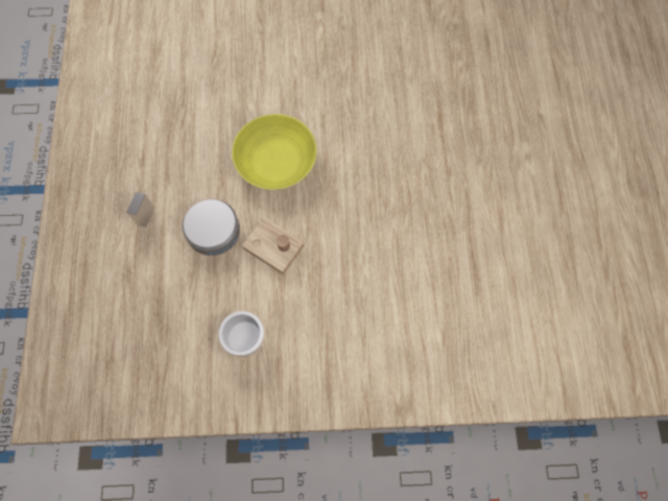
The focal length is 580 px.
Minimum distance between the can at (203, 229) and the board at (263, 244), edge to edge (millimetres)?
15

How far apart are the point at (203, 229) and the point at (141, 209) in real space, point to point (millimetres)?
98

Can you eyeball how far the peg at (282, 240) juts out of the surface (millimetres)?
24

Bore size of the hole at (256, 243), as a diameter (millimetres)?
13

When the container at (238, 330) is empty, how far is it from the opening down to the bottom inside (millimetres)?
38

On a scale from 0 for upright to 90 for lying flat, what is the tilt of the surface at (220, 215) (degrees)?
90

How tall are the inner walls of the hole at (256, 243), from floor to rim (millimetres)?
5

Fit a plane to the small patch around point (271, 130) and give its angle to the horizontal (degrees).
43

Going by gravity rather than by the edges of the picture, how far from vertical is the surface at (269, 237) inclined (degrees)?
90

